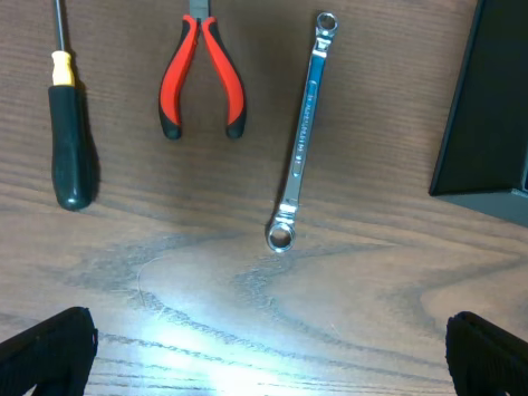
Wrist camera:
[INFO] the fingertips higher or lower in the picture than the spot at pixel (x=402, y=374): higher
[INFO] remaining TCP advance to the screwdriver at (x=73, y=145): 137 mm
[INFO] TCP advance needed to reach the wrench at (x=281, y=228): 139 mm
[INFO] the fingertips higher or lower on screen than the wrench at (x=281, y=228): lower
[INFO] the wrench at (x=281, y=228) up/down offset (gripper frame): down: 50 mm
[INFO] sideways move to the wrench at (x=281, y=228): right: 6 mm
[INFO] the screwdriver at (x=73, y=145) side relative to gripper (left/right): left
